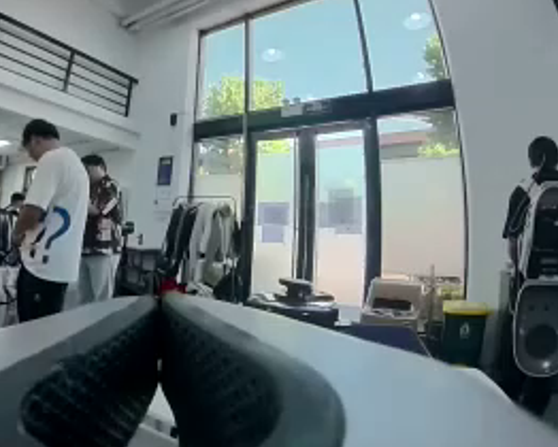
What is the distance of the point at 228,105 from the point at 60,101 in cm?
300.4

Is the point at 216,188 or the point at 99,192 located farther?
the point at 216,188

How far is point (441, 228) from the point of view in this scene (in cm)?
418.3

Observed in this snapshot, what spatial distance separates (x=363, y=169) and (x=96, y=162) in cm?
341.9

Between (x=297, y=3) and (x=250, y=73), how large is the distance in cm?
149.3

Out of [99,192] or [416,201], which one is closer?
[99,192]

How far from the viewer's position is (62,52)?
4.200 meters

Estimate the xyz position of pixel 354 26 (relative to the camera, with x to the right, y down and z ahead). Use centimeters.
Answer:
(133.9, -288.7, 454.4)

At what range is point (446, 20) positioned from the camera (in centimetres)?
381.8

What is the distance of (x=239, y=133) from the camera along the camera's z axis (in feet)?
17.214

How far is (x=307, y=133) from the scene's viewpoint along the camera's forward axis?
4.850 meters

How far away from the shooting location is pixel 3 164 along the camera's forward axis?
578.8 cm

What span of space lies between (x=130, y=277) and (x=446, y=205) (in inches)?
191.46

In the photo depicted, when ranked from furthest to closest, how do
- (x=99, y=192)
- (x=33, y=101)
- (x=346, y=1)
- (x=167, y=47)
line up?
1. (x=167, y=47)
2. (x=346, y=1)
3. (x=33, y=101)
4. (x=99, y=192)

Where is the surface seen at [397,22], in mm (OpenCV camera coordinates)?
(1922, -2768, 4309)

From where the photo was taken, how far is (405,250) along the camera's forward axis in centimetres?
435.2

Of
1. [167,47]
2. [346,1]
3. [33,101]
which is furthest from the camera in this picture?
[167,47]

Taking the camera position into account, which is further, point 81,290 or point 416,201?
point 416,201

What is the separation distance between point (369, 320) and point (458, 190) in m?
1.943

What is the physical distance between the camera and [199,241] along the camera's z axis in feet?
15.519

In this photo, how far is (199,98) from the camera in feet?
18.437

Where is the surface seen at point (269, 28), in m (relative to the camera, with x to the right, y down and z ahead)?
(0.019, -3.356, 5.101)

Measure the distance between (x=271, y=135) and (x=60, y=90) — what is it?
3.760 meters
